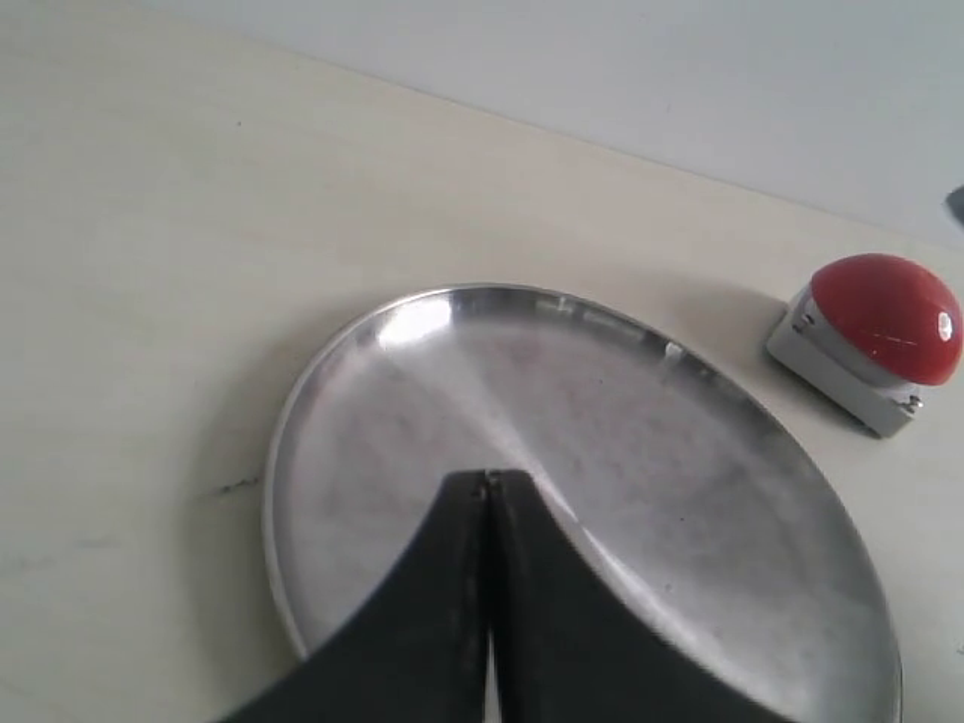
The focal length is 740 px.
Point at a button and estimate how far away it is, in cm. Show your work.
Position in the image: (889, 317)
Opposite edges: (829, 396), (924, 268)
Apparent size = sqrt((924 - 829)^2 + (396 - 268)^2) = 159 px
True size ≈ 8.5 cm
Distance = focal length * true size / apparent size = 740 * 8.5 / 159 = 39.6 cm
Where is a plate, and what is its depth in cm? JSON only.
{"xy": [633, 437], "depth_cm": 35.2}
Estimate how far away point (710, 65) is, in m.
0.526
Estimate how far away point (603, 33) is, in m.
0.513
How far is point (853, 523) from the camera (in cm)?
33.8
